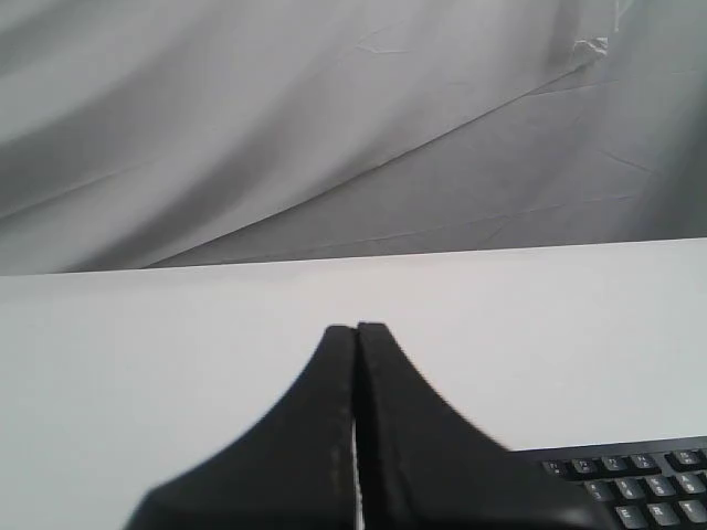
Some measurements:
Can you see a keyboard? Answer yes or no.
yes
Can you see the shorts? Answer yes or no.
no
